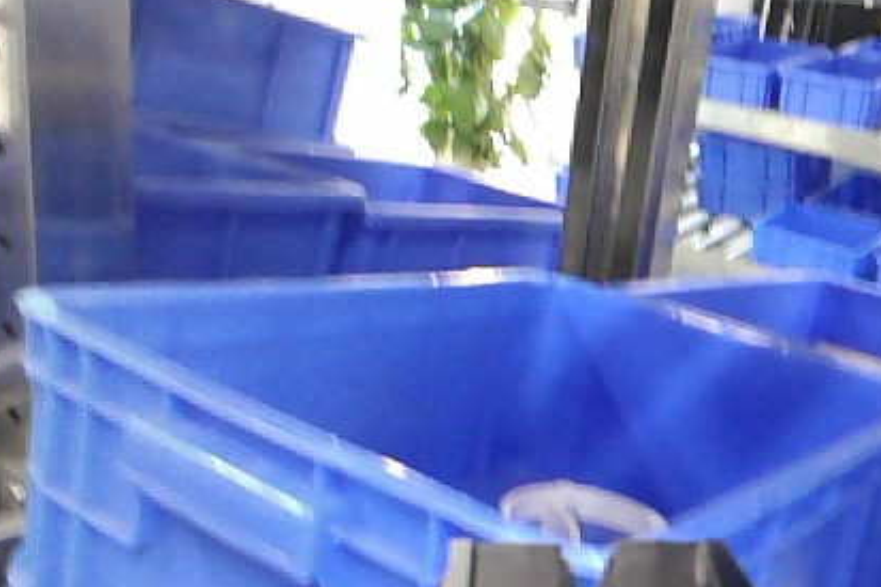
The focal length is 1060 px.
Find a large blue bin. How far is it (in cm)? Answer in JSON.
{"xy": [225, 62], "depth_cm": 130.0}
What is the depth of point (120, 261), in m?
0.578
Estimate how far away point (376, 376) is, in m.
0.658
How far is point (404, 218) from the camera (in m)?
0.953
